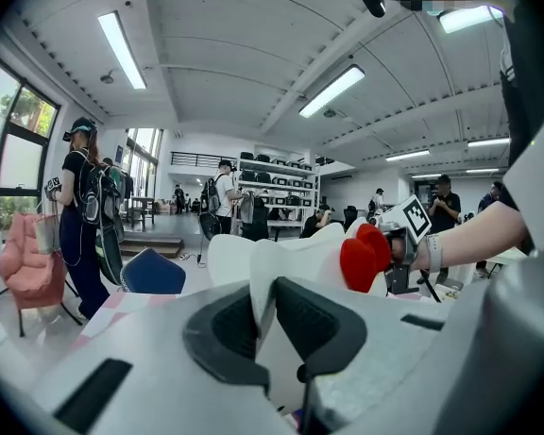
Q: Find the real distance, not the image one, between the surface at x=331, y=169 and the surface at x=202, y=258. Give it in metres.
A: Around 5.271 metres.
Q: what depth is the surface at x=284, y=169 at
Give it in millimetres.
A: Around 3117 millimetres.
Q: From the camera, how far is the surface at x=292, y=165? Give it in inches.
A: Around 127.6 inches.
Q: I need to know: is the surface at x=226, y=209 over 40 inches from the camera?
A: Yes.
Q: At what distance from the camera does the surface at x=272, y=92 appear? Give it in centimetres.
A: Around 190.0 centimetres.
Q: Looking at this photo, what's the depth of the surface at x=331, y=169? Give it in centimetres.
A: Around 521.7 centimetres.
